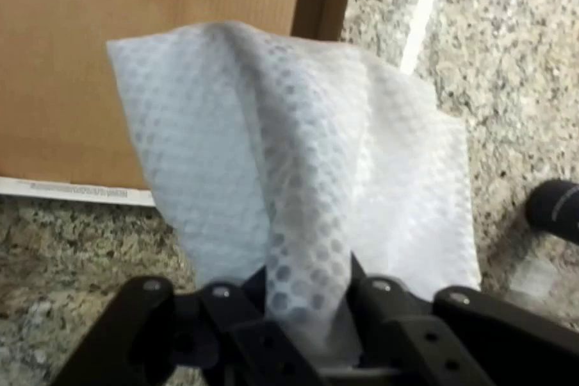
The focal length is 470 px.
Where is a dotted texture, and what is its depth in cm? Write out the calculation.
Pixel: (299, 145)
Endpoints: (271, 34), (355, 356)
Apparent size = √((355 - 271)² + (356 - 34)²) = 333 px
Real size ≈ 10.6 cm
Depth = focal length · real size / apparent size = 470 · 10.6 / 333 = 15.0 cm
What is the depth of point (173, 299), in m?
0.121
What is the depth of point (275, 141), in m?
0.143
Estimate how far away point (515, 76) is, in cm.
55.0
